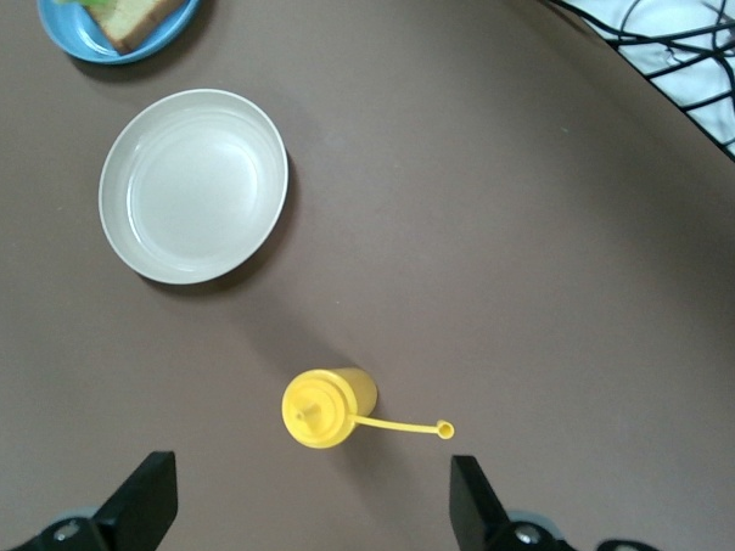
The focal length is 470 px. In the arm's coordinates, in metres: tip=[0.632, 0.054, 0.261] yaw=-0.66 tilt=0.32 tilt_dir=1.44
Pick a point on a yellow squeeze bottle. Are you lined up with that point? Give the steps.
Yellow squeeze bottle: at (325, 401)
Going straight down, the gripper lands at: (363, 425)
Offset right in the image ~ -0.021 m
Offset up in the image ~ 0.015 m
Image right, in the arm's axes = (cos(yaw), sin(yaw)) = (cos(-0.66), sin(-0.66)) = (0.790, -0.613)
Image up, in the arm's axes = (-sin(yaw), cos(yaw)) = (0.613, 0.790)
Move = offset right * image right + offset up * image up = -0.021 * (0.790, -0.613) + 0.015 * (0.613, 0.790) = (-0.007, 0.025) m
Target = tip + move = (0.632, 0.054) + (-0.007, 0.025) = (0.625, 0.079) m
Length of the move = sqrt((-0.007)**2 + 0.025**2) = 0.026 m
Lined up (within 0.02 m)? 0.026 >= 0.02, so no
